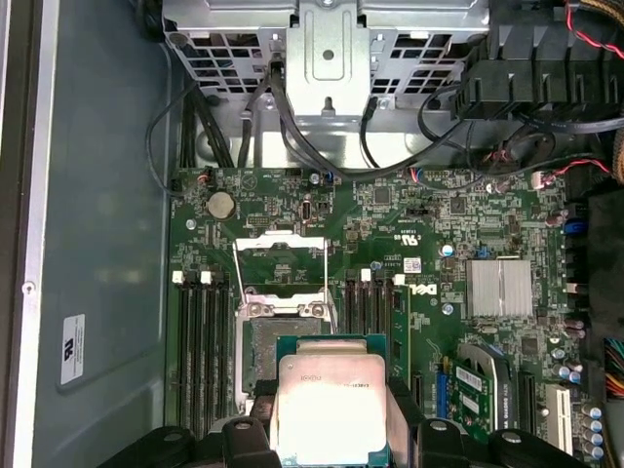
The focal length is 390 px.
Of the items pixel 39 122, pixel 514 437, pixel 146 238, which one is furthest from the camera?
pixel 146 238

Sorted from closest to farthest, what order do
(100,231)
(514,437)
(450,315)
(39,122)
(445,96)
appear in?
1. (514,437)
2. (39,122)
3. (100,231)
4. (450,315)
5. (445,96)

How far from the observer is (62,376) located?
0.174 meters

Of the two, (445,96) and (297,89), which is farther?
(445,96)

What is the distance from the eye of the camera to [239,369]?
0.285 meters

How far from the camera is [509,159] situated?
0.292m

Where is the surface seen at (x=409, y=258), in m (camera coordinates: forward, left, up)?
(0.292, -0.075, -0.016)

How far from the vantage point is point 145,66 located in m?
0.256

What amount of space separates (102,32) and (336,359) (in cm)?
20.0

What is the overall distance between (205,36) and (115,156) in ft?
0.294

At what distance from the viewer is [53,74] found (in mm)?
151

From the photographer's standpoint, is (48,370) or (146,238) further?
(146,238)

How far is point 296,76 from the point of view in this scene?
22.0 cm

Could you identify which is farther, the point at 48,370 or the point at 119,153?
the point at 119,153

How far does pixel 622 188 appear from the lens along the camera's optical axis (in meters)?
0.247

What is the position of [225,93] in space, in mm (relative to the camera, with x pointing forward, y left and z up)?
(309, 67, 116)

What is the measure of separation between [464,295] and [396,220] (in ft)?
0.250

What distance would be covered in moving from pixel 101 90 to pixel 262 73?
0.380 feet

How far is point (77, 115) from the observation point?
0.585 ft

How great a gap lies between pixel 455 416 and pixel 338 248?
141mm

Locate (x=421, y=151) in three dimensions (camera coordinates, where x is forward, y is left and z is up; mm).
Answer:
(287, -83, 64)

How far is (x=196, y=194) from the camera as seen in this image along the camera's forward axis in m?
0.298

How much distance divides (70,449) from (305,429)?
0.388 feet
